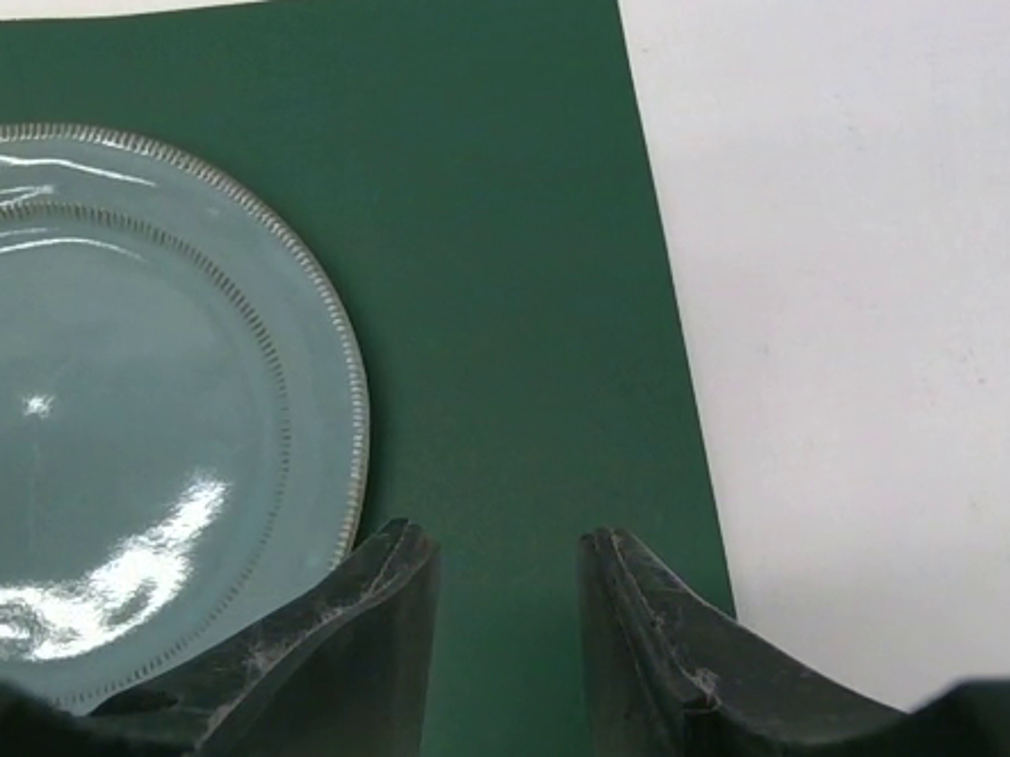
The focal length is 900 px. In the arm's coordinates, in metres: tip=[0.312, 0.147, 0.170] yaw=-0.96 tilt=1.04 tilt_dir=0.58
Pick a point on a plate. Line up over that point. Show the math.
Plate: pixel (83, 407)
Where the gripper would land: (487, 569)
Gap right in the picture ≈ -0.137 m
Gap up in the picture ≈ 0.053 m
Picture right, in the arm's axes = (cos(yaw), sin(yaw)) = (cos(-0.96), sin(-0.96)) = (0.574, -0.819)
Picture up, in the arm's axes = (-sin(yaw), cos(yaw)) = (0.819, 0.574)
Move = gap right × picture right + gap up × picture up = -0.137 × (0.574, -0.819) + 0.053 × (0.819, 0.574) = (-0.035, 0.143) m
Target = tip + move = (0.312, 0.147) + (-0.035, 0.143) = (0.277, 0.290) m
Distance to move = √((-0.035)² + 0.143²) = 0.147 m
Lined up already (within 0.02 m)? 0.147 ≥ 0.02, so no
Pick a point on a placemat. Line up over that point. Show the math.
Placemat: pixel (443, 133)
Where the gripper would land: (487, 569)
Gap right in the picture ≈ -0.018 m
Gap up in the picture ≈ 0.160 m
Picture right, in the arm's axes = (cos(yaw), sin(yaw)) = (cos(-0.96), sin(-0.96)) = (0.574, -0.819)
Picture up, in the arm's axes = (-sin(yaw), cos(yaw)) = (0.819, 0.574)
Move = gap right × picture right + gap up × picture up = -0.018 × (0.574, -0.819) + 0.160 × (0.819, 0.574) = (0.121, 0.107) m
Target = tip + move = (0.312, 0.147) + (0.121, 0.107) = (0.433, 0.254) m
Distance to move = √(0.121² + 0.107²) = 0.162 m
Lined up already (within 0.02 m)? 0.162 ≥ 0.02, so no
